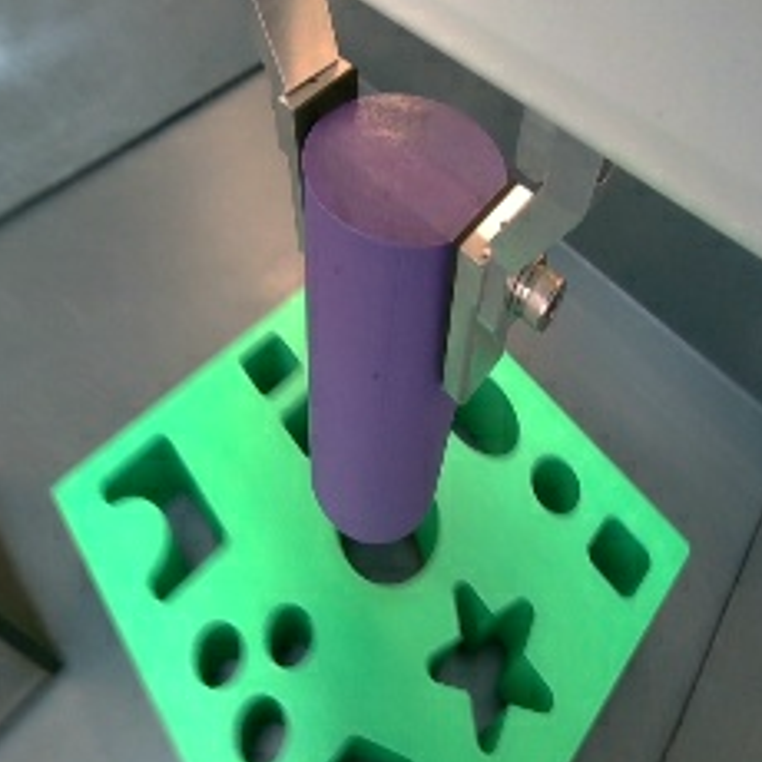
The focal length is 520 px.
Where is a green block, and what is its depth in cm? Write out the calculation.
Position in the image: (243, 614)
Endpoints: (177, 744), (579, 429)
Size in the image = √((579 - 177)² + (744 - 429)²) = 511 px
True size ≈ 23.1 cm
Distance = focal length × true size / size in the image = 520 × 23.1 / 511 = 23.5 cm
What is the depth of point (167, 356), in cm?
35.5
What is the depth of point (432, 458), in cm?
16.3
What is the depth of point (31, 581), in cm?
28.3
